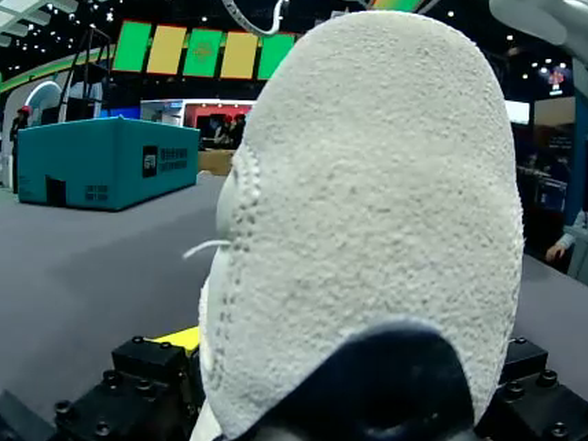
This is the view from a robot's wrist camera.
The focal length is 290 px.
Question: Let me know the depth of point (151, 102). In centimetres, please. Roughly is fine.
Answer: 456cm

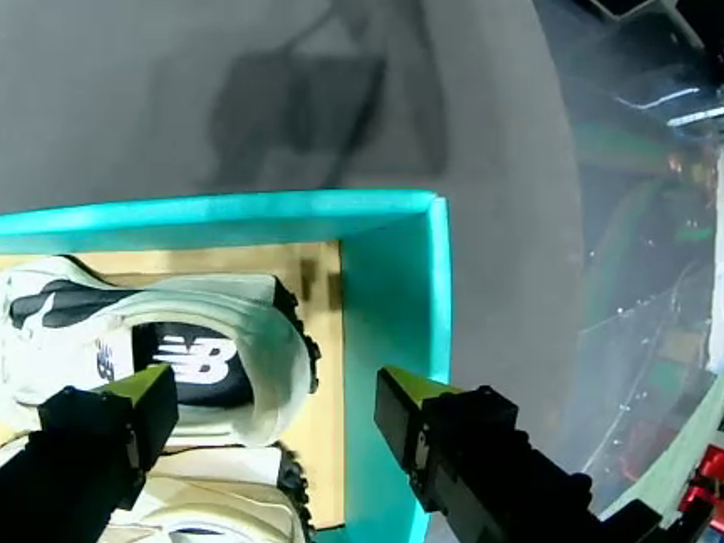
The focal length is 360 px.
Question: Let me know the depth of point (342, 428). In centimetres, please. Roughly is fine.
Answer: 27cm

